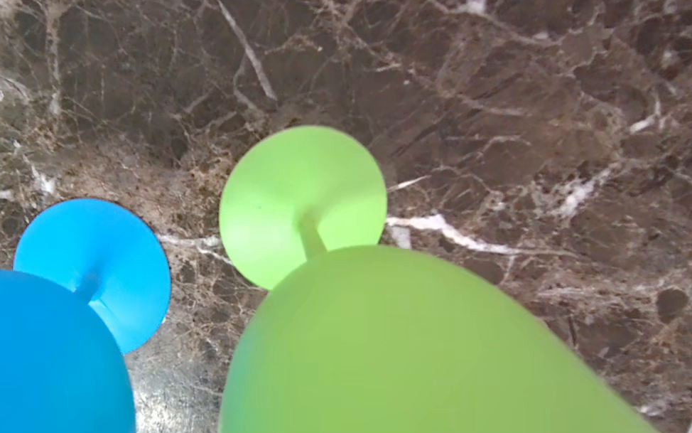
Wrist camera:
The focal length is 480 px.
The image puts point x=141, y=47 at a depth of 19.8 cm.
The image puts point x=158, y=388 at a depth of 22.3 cm.
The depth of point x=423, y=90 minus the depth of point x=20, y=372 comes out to 17.0 cm.
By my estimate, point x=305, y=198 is 22.3 cm from the camera.
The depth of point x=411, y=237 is 24.4 cm.
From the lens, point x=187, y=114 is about 20.7 cm away.
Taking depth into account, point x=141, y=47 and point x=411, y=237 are 14.6 cm apart.
